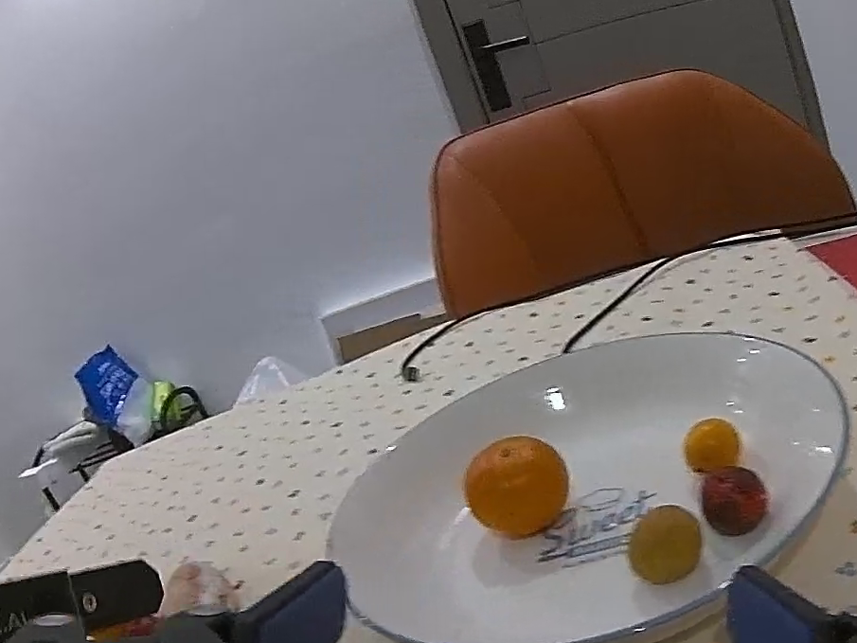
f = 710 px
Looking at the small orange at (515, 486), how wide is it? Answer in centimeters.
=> 4.3
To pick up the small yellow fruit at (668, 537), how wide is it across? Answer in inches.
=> 1.0
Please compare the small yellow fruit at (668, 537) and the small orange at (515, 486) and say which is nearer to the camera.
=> small yellow fruit
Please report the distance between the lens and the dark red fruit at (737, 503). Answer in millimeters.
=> 237
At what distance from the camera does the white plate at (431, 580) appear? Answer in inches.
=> 10.8
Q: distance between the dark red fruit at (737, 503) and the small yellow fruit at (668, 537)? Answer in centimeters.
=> 2.9
